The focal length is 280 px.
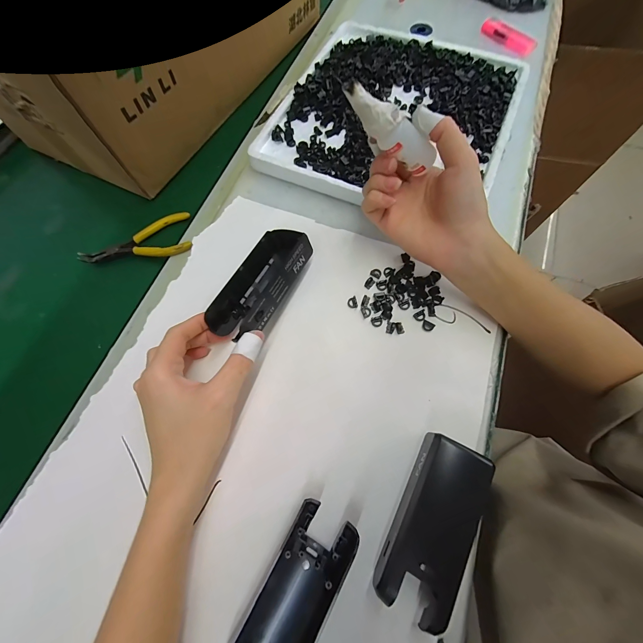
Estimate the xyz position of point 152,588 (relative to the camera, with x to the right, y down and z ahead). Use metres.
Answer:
(-0.097, 0.153, 0.162)

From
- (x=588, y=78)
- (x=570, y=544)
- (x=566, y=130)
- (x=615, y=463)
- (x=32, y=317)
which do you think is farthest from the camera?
(x=566, y=130)

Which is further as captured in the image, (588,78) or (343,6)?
(588,78)

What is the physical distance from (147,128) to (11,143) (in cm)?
24.6

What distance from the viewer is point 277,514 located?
202mm

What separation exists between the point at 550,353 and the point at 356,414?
0.571 feet

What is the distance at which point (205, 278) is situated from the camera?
0.285 metres

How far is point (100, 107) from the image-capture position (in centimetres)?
24.5

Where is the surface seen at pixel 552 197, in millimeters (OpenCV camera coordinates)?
(625, -336, 764)

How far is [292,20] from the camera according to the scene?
0.397 meters

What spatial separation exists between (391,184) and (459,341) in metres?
0.143

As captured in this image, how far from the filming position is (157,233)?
1.023 feet

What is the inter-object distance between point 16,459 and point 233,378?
261mm

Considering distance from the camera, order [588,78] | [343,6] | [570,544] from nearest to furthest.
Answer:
1. [570,544]
2. [343,6]
3. [588,78]

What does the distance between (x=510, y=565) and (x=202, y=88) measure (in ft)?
1.694

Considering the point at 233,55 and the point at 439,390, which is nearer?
the point at 439,390

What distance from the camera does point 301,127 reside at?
32.6 cm

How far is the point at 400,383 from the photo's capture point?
0.789ft

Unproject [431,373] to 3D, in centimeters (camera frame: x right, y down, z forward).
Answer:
(9.4, 4.5, 24.0)

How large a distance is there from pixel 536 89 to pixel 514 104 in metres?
0.080

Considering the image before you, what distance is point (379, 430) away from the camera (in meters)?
0.231

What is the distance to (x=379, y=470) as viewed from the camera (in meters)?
0.218

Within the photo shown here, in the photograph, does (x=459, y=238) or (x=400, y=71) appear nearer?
(x=459, y=238)
